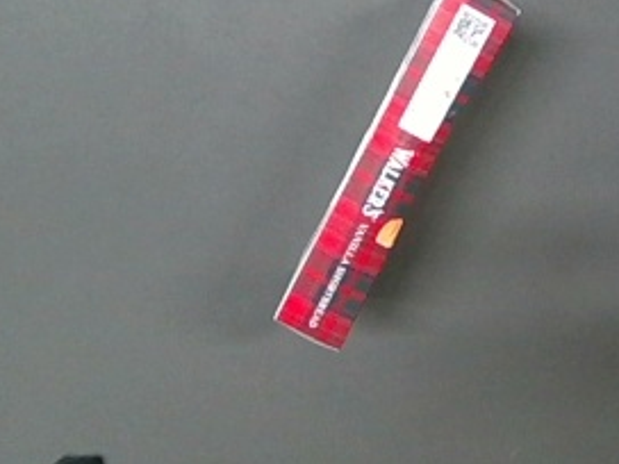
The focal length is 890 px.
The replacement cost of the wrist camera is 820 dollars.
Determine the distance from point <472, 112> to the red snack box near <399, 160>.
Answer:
Roughly 90 millimetres.
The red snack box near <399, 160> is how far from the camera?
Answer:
Roughly 470 millimetres.
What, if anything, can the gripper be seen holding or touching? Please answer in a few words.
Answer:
Nothing that can be seen.
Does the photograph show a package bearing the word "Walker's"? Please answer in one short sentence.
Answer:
Yes, the photograph shows a package bearing the word "Walker's".
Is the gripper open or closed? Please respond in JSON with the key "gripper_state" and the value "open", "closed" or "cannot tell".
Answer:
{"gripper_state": "cannot tell"}
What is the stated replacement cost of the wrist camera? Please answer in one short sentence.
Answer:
The stated replacement cost of the wrist camera is 820 dollars.
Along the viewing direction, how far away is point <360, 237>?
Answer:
Roughly 485 millimetres.
